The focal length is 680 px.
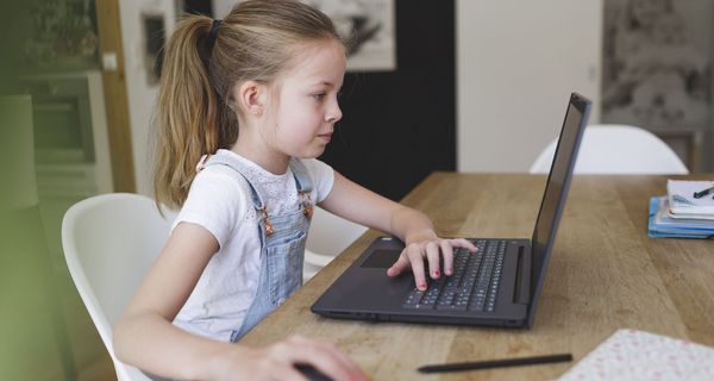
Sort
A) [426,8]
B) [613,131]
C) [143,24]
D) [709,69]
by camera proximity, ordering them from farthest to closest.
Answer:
[709,69] > [426,8] > [143,24] > [613,131]

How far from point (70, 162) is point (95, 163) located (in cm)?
37

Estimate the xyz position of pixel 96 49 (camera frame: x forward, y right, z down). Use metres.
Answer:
(2.87, -1.10, -0.59)

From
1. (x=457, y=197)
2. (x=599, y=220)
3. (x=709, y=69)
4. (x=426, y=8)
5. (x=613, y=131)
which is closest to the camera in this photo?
(x=599, y=220)

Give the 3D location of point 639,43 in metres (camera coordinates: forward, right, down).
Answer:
(5.07, 2.10, -1.09)

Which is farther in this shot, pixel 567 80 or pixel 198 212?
pixel 567 80

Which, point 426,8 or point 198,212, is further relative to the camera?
point 426,8

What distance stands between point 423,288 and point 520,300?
0.14m

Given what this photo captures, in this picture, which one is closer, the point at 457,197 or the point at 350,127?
the point at 457,197

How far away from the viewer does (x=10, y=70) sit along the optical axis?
76.4 inches

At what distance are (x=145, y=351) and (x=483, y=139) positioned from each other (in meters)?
3.51

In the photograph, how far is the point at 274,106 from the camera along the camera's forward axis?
1116 millimetres

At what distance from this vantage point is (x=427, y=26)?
4.21m

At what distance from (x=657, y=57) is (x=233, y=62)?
15.4 ft

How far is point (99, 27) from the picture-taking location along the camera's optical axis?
2904 mm

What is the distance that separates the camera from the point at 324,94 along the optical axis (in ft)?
3.63

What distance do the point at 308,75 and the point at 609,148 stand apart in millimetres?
1402

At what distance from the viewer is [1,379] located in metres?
1.85

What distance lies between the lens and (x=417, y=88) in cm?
430

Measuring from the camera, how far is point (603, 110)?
5191 millimetres

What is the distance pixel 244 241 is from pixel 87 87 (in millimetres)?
1996

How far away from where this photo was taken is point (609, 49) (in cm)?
514

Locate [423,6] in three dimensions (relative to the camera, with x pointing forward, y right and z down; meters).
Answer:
(4.19, 0.41, -1.13)
